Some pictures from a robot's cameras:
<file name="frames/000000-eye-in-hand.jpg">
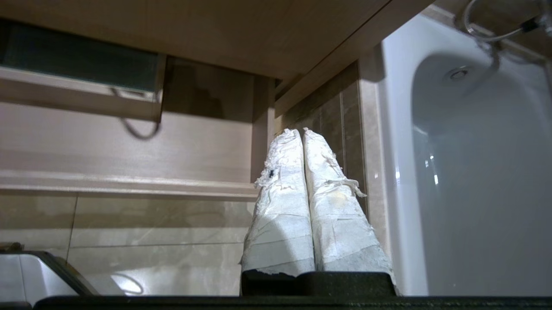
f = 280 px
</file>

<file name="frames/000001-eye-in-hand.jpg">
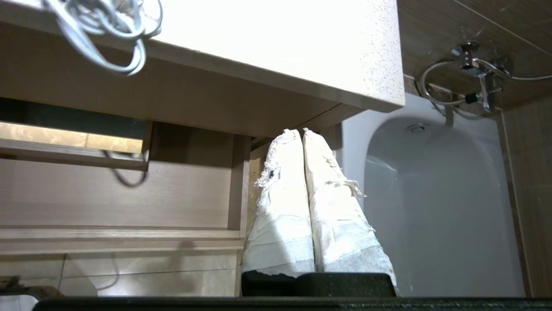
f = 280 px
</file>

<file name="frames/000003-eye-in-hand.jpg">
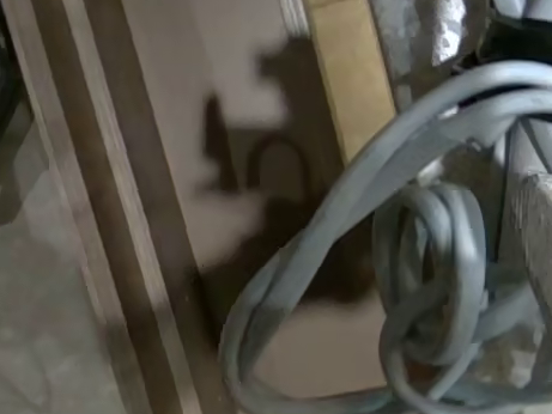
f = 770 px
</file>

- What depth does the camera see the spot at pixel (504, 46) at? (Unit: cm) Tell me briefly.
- 19.9 cm or so.
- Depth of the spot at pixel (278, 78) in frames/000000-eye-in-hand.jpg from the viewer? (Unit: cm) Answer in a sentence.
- The camera is 66.5 cm from the spot at pixel (278, 78) in frames/000000-eye-in-hand.jpg.
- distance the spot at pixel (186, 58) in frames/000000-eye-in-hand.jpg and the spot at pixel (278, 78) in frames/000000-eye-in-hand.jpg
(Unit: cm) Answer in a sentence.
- That's roughly 21.6 cm.
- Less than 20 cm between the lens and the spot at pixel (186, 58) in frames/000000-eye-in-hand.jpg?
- Nope
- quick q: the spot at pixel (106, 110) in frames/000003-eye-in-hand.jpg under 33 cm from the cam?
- Nope
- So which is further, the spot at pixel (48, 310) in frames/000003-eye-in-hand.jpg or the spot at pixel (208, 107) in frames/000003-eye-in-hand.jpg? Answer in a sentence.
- The spot at pixel (48, 310) in frames/000003-eye-in-hand.jpg is further away.
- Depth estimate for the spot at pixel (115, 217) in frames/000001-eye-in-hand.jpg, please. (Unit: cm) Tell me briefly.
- Roughly 68.6 cm.
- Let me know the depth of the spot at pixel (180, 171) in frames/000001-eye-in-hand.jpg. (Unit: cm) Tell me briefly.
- 77.5 cm from the camera.
